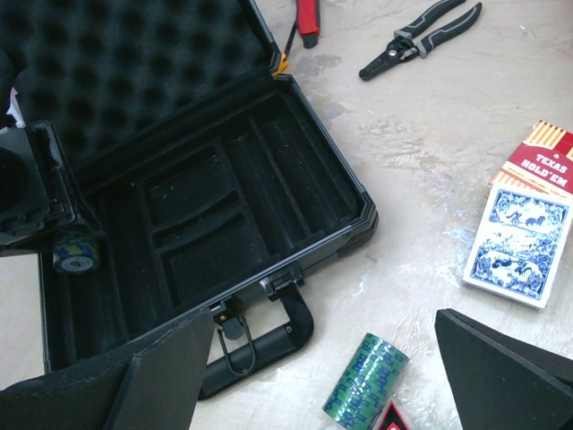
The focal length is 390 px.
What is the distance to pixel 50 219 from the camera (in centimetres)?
34.4

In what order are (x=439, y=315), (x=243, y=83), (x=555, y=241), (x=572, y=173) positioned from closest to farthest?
(x=439, y=315) < (x=555, y=241) < (x=572, y=173) < (x=243, y=83)

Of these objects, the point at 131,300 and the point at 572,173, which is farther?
the point at 131,300

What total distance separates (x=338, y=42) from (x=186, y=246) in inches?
12.78

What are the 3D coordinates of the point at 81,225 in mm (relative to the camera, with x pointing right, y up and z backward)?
(-185, -9, -373)

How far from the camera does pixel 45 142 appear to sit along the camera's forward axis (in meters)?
0.367

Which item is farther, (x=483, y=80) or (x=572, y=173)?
(x=483, y=80)

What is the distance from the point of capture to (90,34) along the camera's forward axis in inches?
16.96

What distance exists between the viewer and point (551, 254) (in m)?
0.282

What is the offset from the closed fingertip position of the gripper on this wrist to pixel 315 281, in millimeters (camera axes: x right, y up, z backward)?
(14, -25, -223)

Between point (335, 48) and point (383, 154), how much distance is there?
18.4 centimetres

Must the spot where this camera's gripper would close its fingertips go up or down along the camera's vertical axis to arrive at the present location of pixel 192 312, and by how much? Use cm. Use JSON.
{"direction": "down", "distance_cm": 4.4}

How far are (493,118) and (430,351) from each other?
0.815ft

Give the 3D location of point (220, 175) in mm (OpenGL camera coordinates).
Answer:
(-73, 45, -454)

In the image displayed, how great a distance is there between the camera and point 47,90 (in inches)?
17.40

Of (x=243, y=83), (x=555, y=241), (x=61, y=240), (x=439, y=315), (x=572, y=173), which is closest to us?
(x=439, y=315)

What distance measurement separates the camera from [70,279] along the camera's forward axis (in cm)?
42.2

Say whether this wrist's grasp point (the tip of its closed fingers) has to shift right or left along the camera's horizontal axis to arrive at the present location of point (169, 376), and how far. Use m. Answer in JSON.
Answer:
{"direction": "left", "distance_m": 0.045}

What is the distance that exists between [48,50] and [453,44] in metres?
0.447

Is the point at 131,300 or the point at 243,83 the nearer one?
the point at 131,300

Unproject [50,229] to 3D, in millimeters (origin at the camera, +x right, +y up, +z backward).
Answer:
(-199, -13, -351)

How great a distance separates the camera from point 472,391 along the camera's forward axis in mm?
104

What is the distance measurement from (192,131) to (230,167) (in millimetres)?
66

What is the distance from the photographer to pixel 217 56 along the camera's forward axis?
0.445m

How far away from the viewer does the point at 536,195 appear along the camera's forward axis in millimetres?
297

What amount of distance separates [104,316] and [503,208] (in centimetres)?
39.4

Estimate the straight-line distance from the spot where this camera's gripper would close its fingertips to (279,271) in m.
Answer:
0.187
